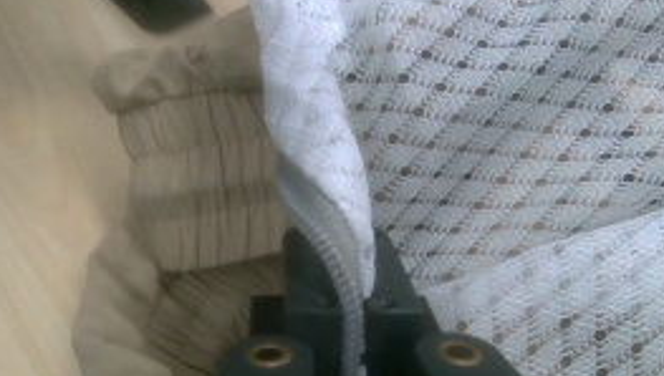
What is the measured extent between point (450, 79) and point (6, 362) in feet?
0.53

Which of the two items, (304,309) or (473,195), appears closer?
(304,309)

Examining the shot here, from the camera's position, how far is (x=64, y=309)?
177 millimetres

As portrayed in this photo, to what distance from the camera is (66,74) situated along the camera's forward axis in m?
0.22

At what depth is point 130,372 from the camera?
15.4 centimetres

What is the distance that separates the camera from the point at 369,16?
13.8 centimetres

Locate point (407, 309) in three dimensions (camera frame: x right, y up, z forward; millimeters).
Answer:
(11, -17, 78)

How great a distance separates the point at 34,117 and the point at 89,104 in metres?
0.02

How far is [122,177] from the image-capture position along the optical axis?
0.20 m

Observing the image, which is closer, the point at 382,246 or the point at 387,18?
the point at 382,246

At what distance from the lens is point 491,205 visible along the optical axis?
0.16 m

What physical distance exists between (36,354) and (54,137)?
8.3cm

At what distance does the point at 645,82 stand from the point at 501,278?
6.8 cm

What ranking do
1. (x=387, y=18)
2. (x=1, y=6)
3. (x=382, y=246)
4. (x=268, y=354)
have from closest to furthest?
(x=268, y=354), (x=382, y=246), (x=387, y=18), (x=1, y=6)

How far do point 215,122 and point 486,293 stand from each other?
0.09 metres

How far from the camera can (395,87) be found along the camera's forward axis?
14.4 centimetres

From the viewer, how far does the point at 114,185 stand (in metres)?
0.20

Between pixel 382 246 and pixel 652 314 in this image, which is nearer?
pixel 382 246

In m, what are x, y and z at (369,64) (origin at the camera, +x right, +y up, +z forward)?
(0.009, 0.030, 0.140)

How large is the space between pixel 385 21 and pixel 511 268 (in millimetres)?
77

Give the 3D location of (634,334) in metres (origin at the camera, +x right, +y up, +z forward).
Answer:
(0.082, -0.040, 0.155)

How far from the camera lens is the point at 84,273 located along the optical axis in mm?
183

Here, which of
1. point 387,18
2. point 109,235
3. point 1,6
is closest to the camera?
point 387,18
